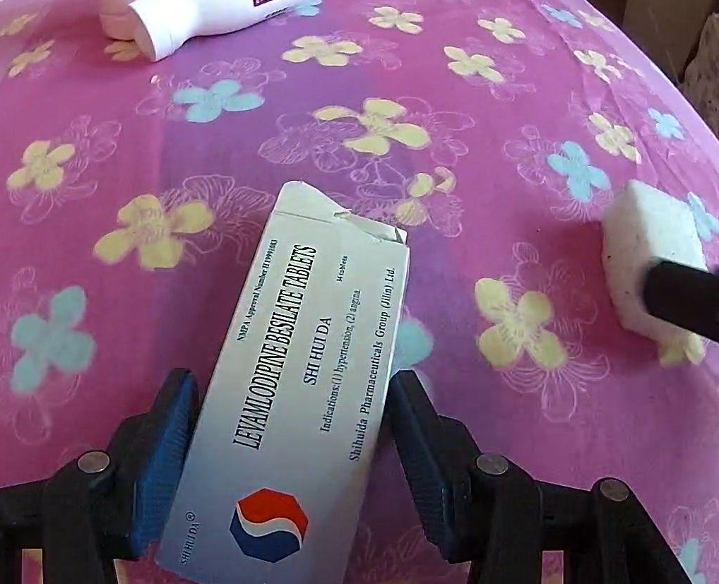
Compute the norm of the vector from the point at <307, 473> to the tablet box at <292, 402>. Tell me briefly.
Around 0.7 inches, point to point.

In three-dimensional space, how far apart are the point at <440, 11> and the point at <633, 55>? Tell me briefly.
I'd say 8.0 inches.

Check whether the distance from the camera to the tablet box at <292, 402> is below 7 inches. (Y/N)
Y

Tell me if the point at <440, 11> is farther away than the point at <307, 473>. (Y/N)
Y

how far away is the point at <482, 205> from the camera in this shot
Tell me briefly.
Looks like 6.8 inches.

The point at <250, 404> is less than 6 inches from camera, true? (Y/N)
Y

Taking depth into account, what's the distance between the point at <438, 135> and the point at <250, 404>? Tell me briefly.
That's roughly 5.9 inches.

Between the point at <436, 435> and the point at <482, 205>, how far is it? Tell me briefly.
Straight line: 4.4 inches.

